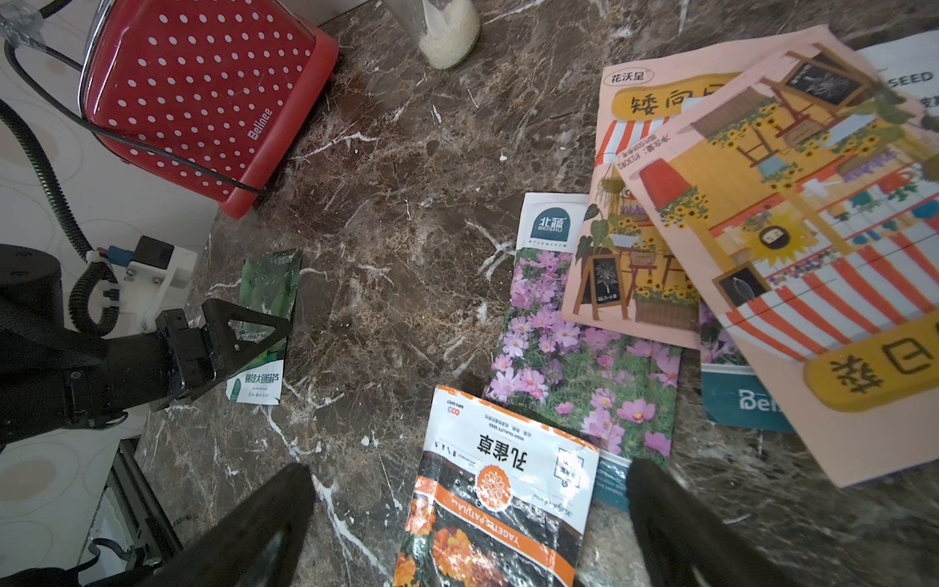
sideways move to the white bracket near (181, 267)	28 cm left
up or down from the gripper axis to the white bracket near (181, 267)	down
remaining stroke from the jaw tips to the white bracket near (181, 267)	23 cm
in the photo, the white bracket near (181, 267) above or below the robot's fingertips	above
